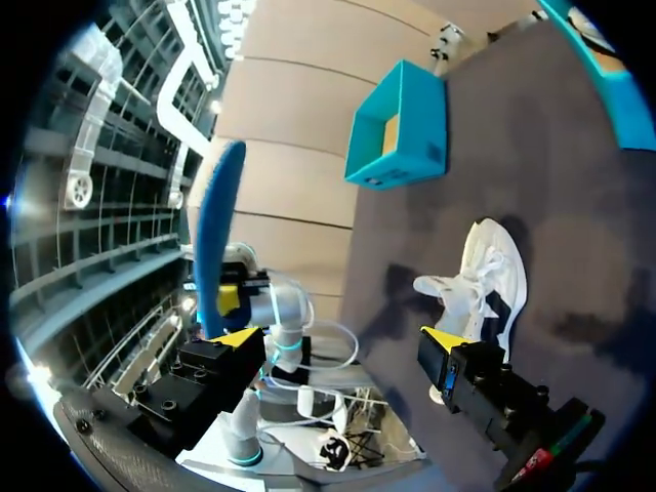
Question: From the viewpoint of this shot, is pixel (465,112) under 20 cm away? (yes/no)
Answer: no

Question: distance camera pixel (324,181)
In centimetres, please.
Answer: roughly 176.4 cm

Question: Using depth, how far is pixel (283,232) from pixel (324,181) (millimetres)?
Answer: roughly 549 mm

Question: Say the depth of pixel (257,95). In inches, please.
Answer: roughly 55.3 in

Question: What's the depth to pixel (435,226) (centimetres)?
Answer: roughly 47.0 cm

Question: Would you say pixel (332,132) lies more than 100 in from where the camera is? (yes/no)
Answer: no

